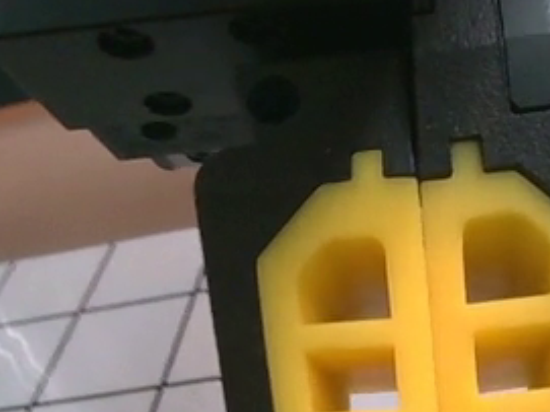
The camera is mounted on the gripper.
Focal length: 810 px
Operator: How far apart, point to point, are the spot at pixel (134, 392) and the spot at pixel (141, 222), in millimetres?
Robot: I get 291mm.
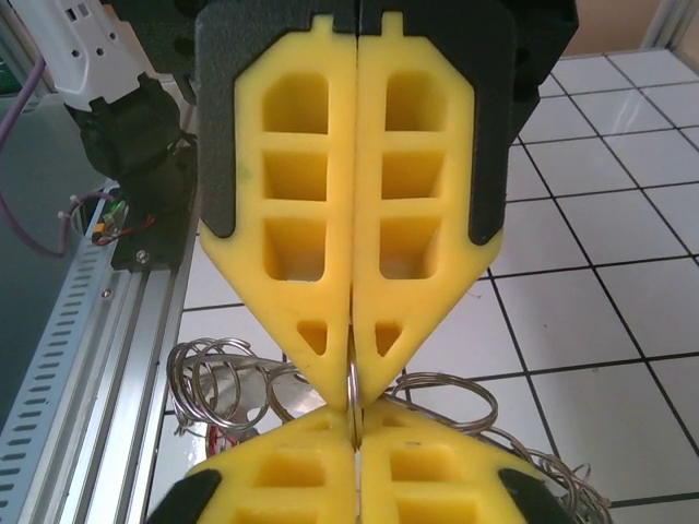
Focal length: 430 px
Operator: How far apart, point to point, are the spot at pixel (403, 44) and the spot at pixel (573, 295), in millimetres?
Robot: I get 390mm.
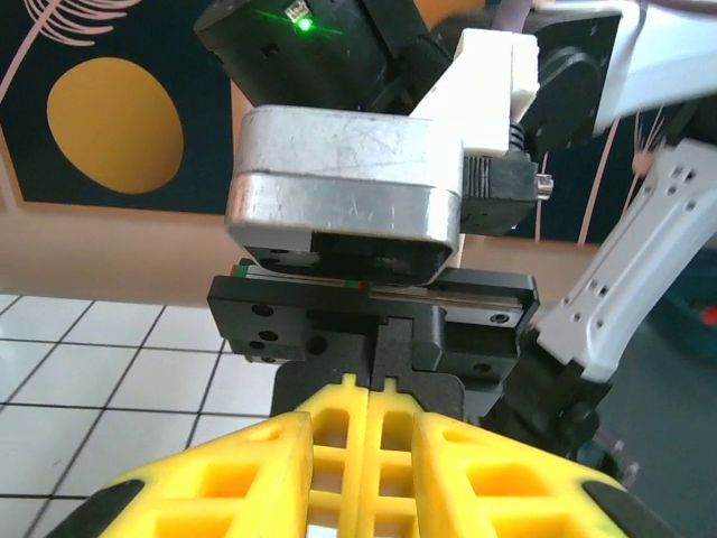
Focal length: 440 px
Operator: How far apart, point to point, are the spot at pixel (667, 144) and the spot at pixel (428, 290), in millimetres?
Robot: I get 325mm.
